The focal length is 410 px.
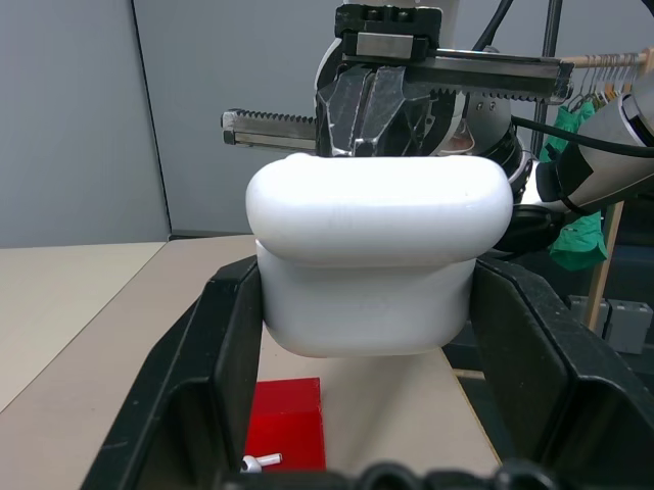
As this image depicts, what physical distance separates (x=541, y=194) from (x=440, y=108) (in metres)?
0.25

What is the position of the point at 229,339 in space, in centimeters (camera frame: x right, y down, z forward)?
(-1.6, 1.6, 6.7)

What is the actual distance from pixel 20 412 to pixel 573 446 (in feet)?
1.25

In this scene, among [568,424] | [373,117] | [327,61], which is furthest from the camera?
[327,61]

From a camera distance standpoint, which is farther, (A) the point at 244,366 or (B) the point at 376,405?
(B) the point at 376,405

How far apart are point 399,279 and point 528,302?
26mm

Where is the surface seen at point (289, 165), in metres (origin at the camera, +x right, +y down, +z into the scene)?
(-0.007, -0.015, 0.077)

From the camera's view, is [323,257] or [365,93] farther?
[365,93]

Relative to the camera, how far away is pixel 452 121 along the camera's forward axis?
157mm

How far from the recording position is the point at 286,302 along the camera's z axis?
91 mm

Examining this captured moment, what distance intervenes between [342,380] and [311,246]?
260mm

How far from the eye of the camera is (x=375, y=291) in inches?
3.53

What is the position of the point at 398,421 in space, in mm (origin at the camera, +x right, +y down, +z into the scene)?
(48, 118, 270)

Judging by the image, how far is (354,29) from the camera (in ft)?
0.40

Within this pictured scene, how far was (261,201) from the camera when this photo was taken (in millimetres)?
75

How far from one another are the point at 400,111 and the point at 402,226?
0.126 feet

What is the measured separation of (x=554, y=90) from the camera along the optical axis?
0.399ft

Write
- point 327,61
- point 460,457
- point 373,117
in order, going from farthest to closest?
1. point 460,457
2. point 327,61
3. point 373,117

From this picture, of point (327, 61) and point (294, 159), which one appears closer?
point (294, 159)

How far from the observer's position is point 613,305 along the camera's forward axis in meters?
1.08

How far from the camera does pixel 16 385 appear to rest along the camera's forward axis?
0.34 metres

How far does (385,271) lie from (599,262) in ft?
3.30

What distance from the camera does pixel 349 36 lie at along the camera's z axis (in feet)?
0.40
